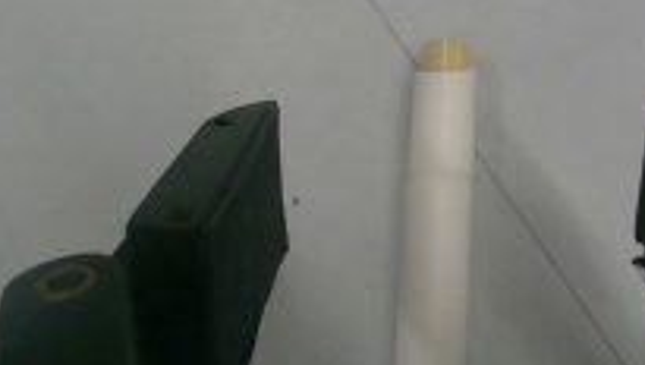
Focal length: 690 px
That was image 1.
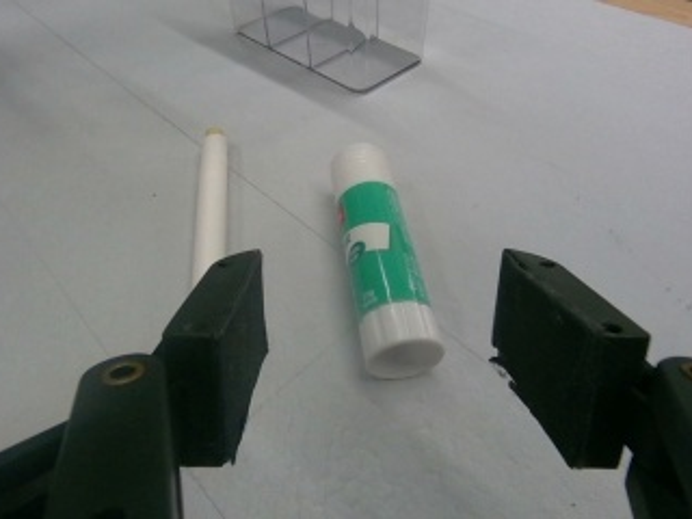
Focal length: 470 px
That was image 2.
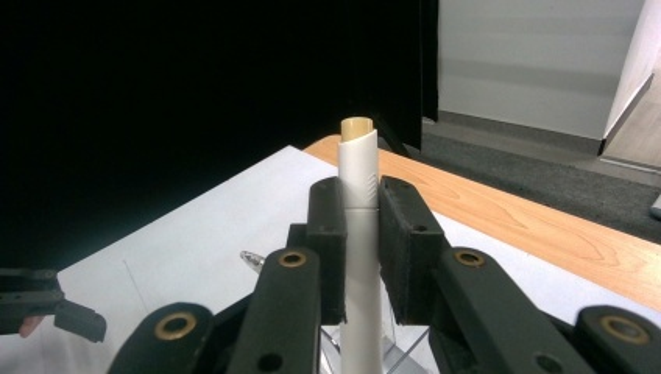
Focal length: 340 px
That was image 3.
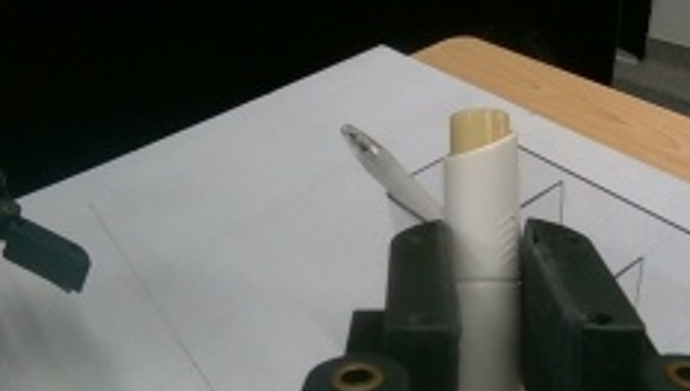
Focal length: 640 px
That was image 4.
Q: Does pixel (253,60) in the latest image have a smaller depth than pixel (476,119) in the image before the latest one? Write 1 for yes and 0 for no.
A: 1
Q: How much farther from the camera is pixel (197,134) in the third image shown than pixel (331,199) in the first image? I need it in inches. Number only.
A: 29.1
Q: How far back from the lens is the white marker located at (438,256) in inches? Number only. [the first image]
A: 4.9
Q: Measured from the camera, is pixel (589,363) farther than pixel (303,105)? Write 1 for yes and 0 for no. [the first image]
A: 0
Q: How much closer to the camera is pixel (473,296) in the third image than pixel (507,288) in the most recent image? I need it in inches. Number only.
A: 1.2
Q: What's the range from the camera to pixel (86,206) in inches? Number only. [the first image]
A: 6.0
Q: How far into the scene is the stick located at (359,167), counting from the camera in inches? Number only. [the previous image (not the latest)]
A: 3.6
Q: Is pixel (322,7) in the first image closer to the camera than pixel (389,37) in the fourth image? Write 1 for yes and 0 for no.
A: 1
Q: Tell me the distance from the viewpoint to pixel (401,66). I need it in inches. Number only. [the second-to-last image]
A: 49.1
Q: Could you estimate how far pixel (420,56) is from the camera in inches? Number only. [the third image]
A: 46.8
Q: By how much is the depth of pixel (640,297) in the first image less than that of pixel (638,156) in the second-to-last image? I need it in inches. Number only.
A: 46.3
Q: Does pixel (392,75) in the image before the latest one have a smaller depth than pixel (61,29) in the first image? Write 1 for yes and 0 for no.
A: 0
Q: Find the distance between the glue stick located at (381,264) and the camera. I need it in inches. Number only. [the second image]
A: 6.2
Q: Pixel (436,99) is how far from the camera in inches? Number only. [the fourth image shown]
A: 20.6
